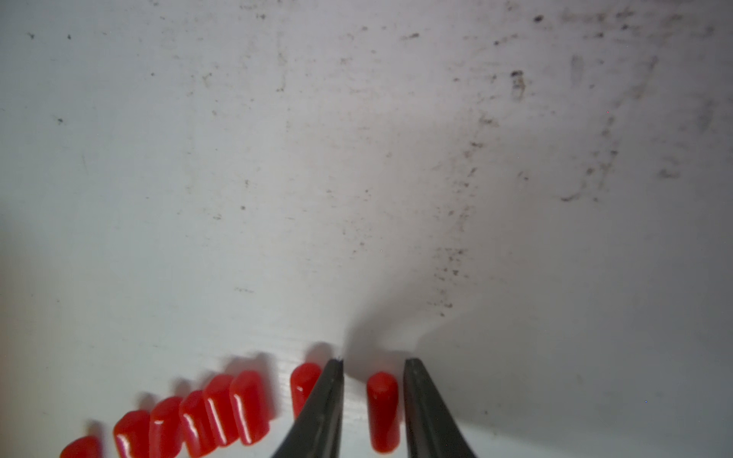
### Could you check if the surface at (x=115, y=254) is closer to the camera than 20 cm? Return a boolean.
True

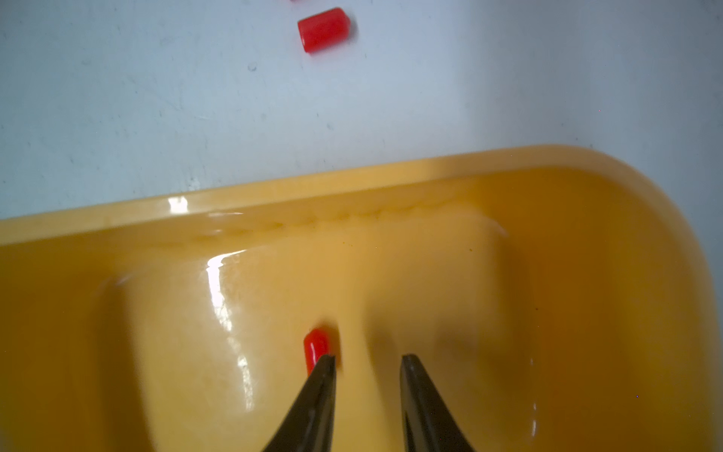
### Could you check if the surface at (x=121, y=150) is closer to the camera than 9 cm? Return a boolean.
False

